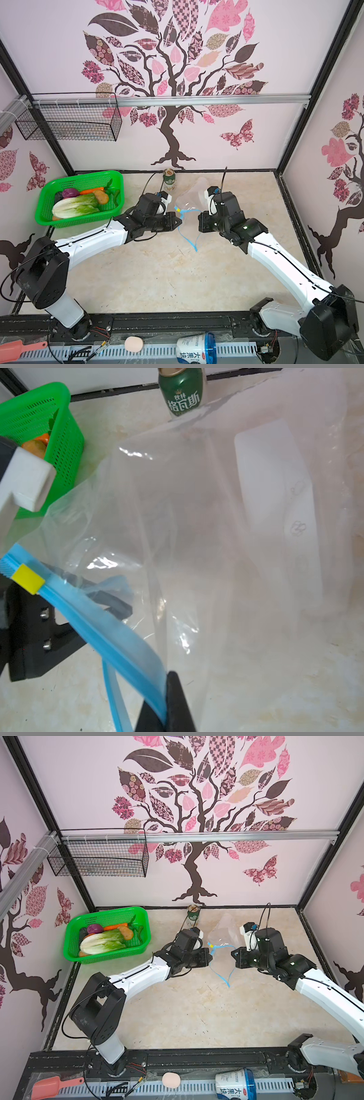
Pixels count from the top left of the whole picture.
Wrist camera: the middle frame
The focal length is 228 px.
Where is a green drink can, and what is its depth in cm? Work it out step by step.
Pixel: (183, 391)
Edge pixels: (160, 390), (204, 390)
Apparent size = 204 - 160 = 44 px
Actual size ≈ 6.1 cm
Depth = focal length · actual size / apparent size = 228 · 6.1 / 44 = 31.6 cm
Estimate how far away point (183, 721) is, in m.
0.07
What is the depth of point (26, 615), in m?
0.15
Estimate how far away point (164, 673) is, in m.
0.09
